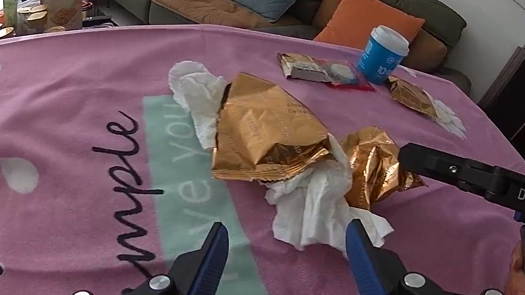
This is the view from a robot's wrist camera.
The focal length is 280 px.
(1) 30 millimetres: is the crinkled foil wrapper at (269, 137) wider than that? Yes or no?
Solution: yes
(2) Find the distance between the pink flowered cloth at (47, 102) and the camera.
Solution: The pink flowered cloth at (47, 102) sits about 15.4 centimetres away.
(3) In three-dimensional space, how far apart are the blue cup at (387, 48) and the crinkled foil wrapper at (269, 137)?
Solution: Around 25.9 centimetres.
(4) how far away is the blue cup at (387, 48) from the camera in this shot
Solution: Looks like 34.1 centimetres.
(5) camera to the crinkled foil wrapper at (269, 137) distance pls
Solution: Estimated at 16.9 centimetres.
